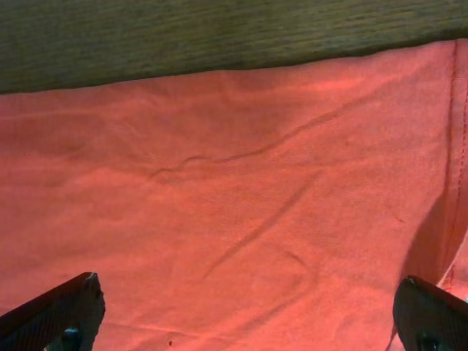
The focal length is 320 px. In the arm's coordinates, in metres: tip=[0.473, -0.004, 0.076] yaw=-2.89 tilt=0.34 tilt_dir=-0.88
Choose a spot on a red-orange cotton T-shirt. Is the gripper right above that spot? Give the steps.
Red-orange cotton T-shirt: pixel (253, 191)
Going straight down, the gripper lands at: (271, 218)
Gap right in the picture ≈ -0.011 m
Gap up in the picture ≈ 0.015 m
Picture right, in the arm's axes = (cos(yaw), sin(yaw)) = (cos(-2.89), sin(-2.89)) = (-0.969, -0.249)
Picture up, in the arm's axes = (-sin(yaw), cos(yaw)) = (0.249, -0.969)
Move = gap right · picture right + gap up · picture up = -0.011 · (-0.969, -0.249) + 0.015 · (0.249, -0.969) = (0.014, -0.012) m
Target = tip + move = (0.473, -0.004) + (0.014, -0.012) = (0.487, -0.016) m
Distance to move = √(0.014² + (-0.012)²) = 0.018 m
Lined up (within 0.02 m)? 0.018 < 0.02, so yes
